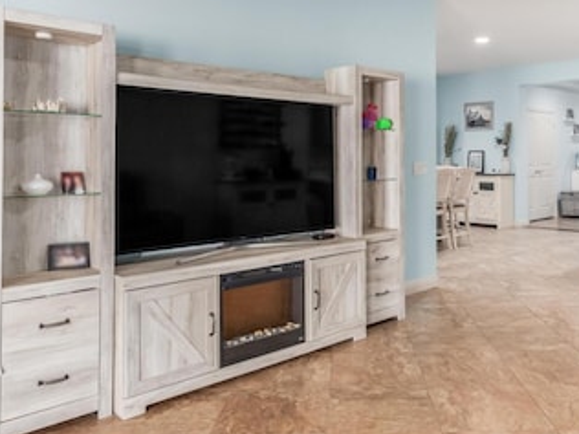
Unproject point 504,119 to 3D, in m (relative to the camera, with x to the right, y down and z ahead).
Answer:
(3.77, -1.69, 8.98)

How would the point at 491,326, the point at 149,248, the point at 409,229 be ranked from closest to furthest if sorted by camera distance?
the point at 149,248 < the point at 491,326 < the point at 409,229

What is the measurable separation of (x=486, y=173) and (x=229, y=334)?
23.9 ft

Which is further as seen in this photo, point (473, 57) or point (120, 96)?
point (473, 57)

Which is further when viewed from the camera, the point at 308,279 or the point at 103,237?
the point at 308,279

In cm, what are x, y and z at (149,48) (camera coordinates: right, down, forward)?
(-78, -97, 316)

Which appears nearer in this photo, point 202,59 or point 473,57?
point 202,59

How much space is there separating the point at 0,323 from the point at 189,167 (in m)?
1.10

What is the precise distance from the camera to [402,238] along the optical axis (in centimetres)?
402

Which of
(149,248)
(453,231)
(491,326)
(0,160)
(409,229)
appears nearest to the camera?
(0,160)

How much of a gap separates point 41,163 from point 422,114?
3059mm

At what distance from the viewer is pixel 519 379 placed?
2.94 m

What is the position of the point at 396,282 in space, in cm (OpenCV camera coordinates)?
(81, 48, 402)

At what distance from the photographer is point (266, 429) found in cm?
262

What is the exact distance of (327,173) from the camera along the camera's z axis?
3662mm

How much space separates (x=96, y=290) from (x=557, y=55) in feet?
25.2

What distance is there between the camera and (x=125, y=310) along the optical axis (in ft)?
9.02

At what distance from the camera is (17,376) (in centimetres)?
260

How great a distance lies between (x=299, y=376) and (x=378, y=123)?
1.81 m

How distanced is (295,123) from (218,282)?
1.11 metres

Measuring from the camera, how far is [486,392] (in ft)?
9.23

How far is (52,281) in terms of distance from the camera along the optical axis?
2636 mm

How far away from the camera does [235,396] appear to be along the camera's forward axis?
9.79ft
